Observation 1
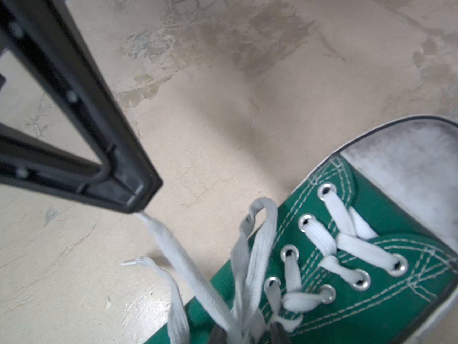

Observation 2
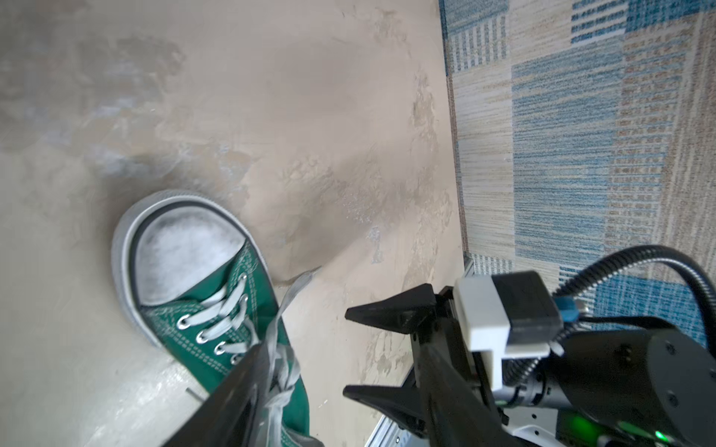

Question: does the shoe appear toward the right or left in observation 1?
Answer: right

